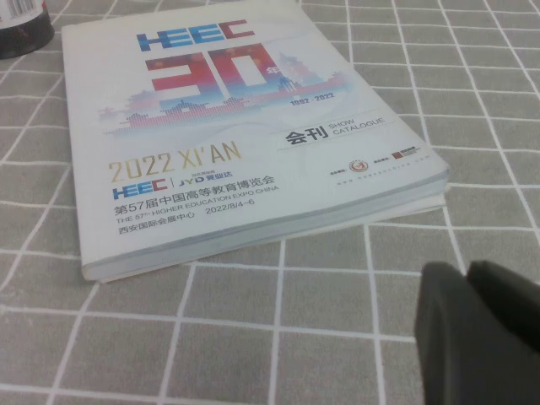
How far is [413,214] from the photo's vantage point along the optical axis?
307 mm

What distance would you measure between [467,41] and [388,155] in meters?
0.219

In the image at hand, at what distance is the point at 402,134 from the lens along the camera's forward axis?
1.104ft

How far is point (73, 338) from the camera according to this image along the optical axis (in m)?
0.247

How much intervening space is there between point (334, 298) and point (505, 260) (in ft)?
0.326

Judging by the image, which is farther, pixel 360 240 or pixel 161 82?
pixel 161 82

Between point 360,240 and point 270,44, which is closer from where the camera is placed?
point 360,240

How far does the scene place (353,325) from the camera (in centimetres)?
25.1

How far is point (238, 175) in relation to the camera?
31.0cm

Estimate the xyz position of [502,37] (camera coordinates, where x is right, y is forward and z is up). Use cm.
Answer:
(22.1, 47.5, 15.8)

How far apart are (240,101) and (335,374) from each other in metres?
0.209

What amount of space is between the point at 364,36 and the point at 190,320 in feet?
1.105

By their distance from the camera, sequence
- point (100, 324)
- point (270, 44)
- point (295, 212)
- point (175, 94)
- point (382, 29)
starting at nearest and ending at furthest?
point (100, 324) → point (295, 212) → point (175, 94) → point (270, 44) → point (382, 29)

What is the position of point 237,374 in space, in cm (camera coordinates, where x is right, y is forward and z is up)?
(-1.2, 23.3, -7.6)

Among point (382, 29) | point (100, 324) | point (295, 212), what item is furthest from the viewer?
point (382, 29)

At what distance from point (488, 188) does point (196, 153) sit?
7.31 inches

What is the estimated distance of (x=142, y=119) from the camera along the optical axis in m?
0.353

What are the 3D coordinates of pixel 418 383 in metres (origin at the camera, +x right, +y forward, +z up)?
(0.069, 0.228, -0.078)

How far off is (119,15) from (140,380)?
1.327 feet

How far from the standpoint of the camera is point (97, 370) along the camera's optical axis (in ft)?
0.771

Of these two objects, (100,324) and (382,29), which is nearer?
(100,324)

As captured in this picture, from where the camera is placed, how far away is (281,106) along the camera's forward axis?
362mm

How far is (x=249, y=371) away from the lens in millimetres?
234
